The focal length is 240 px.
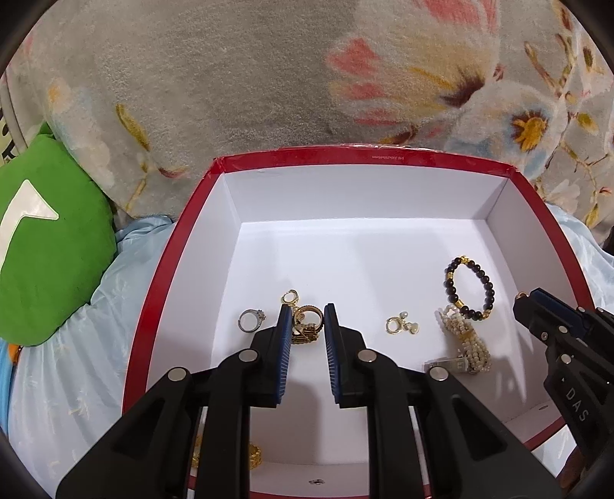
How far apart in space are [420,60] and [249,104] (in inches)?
6.70

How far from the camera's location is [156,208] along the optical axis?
11.50 inches

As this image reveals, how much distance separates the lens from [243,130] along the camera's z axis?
22.2 centimetres

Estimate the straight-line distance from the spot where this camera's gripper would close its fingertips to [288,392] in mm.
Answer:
81

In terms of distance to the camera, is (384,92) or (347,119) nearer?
(384,92)

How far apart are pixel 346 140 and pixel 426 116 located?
93 millimetres

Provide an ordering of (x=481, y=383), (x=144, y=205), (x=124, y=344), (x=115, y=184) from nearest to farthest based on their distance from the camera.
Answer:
(x=481, y=383), (x=124, y=344), (x=115, y=184), (x=144, y=205)

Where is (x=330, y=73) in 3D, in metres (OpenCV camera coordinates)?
(0.022, -0.159, 0.170)

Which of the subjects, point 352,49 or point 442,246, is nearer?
point 352,49

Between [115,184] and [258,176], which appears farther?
[115,184]

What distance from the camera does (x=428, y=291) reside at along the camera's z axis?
199 mm

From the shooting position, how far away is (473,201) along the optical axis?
226mm

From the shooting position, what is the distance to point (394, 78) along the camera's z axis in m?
0.166

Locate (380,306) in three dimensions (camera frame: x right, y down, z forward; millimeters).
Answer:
(64, 50, 196)

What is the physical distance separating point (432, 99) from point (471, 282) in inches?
7.49

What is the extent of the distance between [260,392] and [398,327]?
0.492 ft

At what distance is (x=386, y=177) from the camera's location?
0.707ft

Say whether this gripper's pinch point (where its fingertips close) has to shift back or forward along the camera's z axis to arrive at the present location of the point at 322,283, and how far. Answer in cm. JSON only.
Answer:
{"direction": "forward", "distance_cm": 8.5}

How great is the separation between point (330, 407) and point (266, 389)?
0.113 m

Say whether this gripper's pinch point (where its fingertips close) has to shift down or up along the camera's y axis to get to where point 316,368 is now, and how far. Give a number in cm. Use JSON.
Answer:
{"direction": "down", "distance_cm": 5.8}

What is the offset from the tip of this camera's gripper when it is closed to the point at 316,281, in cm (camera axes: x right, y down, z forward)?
(0.9, -0.5, 8.7)

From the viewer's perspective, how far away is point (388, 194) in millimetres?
233

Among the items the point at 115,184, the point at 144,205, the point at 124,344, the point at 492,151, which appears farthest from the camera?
the point at 144,205

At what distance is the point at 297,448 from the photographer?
0.422 ft

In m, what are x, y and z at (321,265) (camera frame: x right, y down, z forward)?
(0.014, 0.016, 0.227)

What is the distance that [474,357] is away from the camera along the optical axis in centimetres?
13.9

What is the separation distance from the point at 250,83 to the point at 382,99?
4.99 inches
